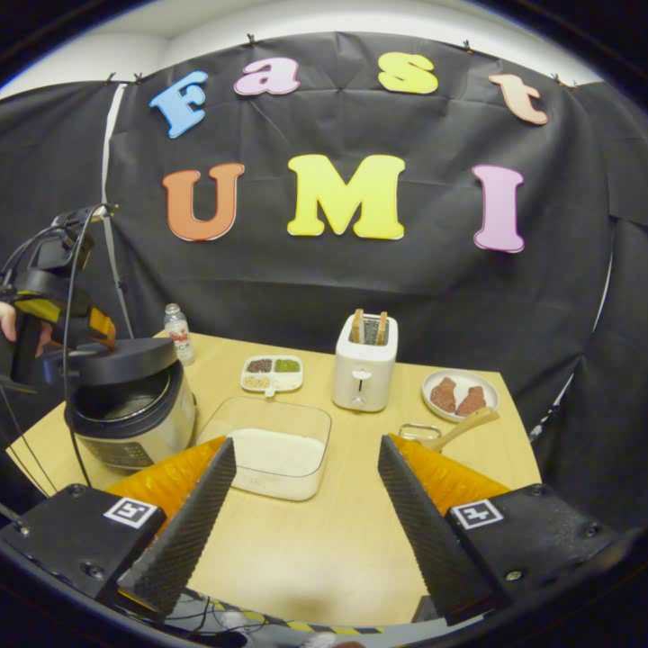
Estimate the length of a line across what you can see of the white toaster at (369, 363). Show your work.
Physical size ≈ 11.6 cm
Edge pixels: (335, 361), (393, 365)
Size in the image = √((393 − 335)² + (365 − 361)²) = 58 px
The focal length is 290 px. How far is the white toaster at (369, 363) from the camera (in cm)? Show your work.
Distance from the camera = focal length × physical size / size in the image = 290 × 11.6 / 58 = 58.0 cm
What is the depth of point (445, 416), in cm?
56.1
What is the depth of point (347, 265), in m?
0.844
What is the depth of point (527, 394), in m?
0.825
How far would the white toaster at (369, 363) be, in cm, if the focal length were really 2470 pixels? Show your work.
Distance from the camera = focal length × physical size / size in the image = 2470 × 11.6 / 58 = 494.0 cm
